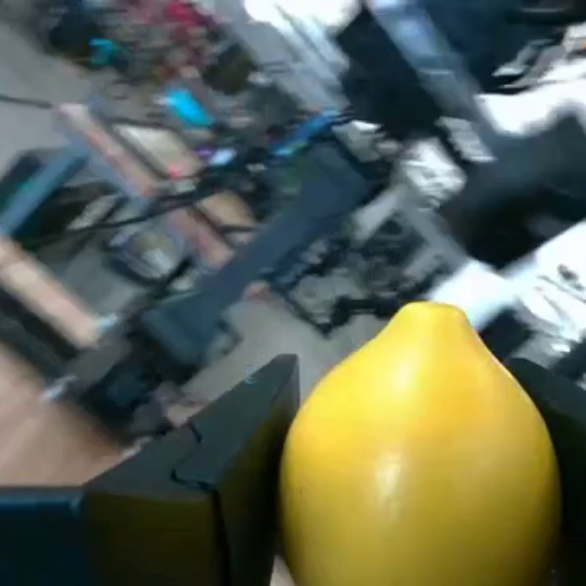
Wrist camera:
Operator: i need the depth for the yellow lemon located at (x=417, y=446)
In inches, please. A rough figure will do.
Robot: approx. 3 inches
